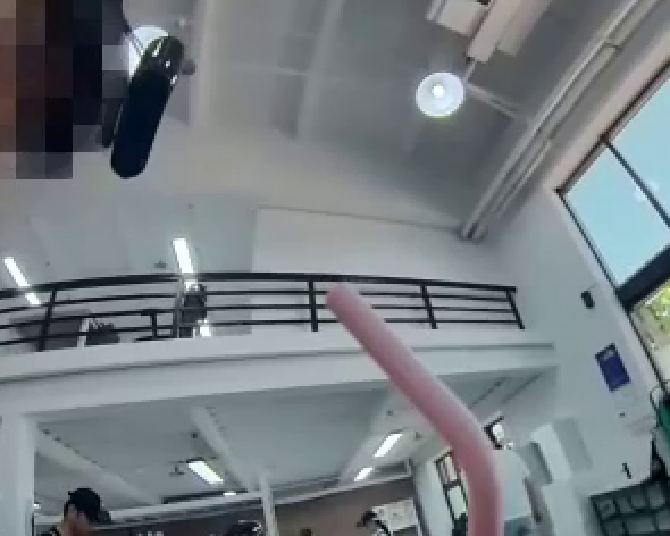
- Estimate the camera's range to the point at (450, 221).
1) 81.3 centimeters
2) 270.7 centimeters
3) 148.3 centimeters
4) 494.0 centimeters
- 4
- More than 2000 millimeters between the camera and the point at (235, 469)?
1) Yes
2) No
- 1
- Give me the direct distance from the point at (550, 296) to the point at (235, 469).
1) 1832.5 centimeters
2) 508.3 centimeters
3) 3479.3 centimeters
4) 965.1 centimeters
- 2
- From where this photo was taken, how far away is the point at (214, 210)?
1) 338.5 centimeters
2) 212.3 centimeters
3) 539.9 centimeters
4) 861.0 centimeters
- 3
